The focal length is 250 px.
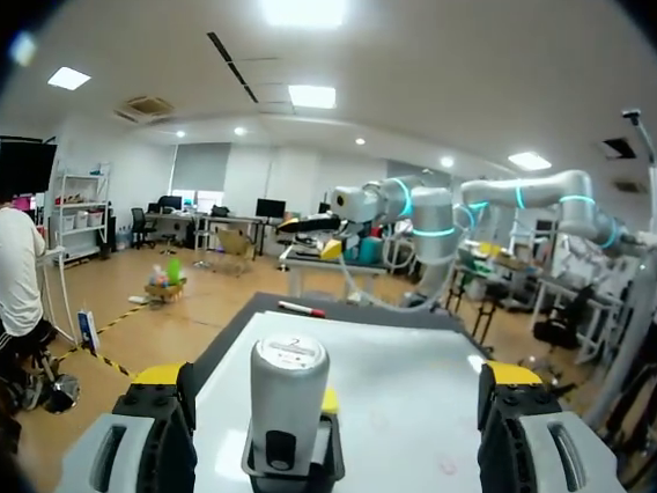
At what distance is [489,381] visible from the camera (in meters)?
0.069

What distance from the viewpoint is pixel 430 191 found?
51.4cm

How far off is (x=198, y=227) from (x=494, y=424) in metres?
5.247

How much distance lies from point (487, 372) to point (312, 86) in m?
3.277

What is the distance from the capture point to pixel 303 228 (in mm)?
533

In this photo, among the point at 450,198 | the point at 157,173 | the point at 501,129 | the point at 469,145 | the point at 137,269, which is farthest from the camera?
the point at 157,173

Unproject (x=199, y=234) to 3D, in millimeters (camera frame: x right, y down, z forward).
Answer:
(-2444, -257, 4192)

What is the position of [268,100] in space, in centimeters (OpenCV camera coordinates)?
(-88.9, -215.1, 305.8)

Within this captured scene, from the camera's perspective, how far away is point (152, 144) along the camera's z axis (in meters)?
4.096

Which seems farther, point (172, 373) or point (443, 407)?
point (443, 407)

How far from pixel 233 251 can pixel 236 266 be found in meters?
0.572

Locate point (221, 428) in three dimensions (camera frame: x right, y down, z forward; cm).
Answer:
(-14.5, 23.4, 23.2)

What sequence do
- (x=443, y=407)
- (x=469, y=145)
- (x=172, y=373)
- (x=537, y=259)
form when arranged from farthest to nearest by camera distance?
(x=537, y=259) > (x=469, y=145) > (x=443, y=407) > (x=172, y=373)

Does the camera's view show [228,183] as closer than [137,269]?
No

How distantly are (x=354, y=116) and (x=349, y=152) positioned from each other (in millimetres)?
1559

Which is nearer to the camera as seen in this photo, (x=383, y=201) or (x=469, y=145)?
(x=383, y=201)

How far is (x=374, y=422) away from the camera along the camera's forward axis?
0.938 ft

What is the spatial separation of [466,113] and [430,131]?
0.913 metres

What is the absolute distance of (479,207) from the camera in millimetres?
674

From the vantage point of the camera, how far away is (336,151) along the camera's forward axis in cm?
497.0

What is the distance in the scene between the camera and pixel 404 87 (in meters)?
2.301

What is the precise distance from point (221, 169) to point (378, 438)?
555.9cm

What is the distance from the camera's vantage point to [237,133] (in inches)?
175.39
